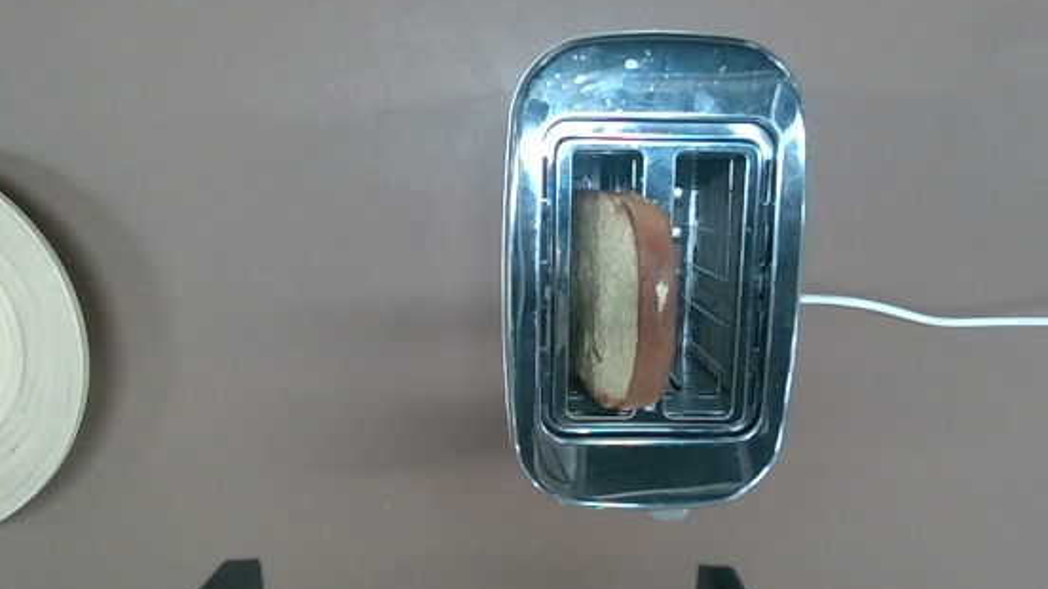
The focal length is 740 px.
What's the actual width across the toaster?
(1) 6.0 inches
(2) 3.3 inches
1

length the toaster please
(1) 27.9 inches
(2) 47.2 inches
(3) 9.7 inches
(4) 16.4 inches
3

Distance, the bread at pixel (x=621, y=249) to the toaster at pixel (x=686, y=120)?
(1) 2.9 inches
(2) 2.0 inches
1

